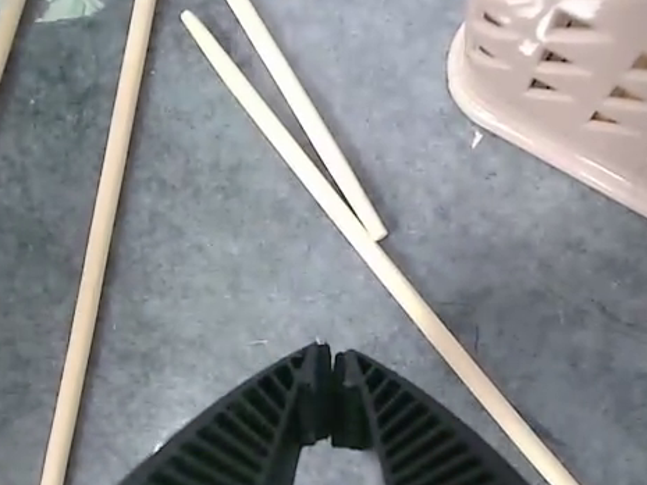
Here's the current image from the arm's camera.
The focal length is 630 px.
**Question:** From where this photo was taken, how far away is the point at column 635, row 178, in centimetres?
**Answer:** Roughly 15 cm.

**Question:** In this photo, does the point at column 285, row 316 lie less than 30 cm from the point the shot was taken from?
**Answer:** yes

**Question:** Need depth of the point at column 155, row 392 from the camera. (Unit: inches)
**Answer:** Depth: 7 in.

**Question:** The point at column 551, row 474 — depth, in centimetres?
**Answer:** Around 16 cm.

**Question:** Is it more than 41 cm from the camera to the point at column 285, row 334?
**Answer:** no

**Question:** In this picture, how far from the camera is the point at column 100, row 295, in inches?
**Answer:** Approximately 7 in.

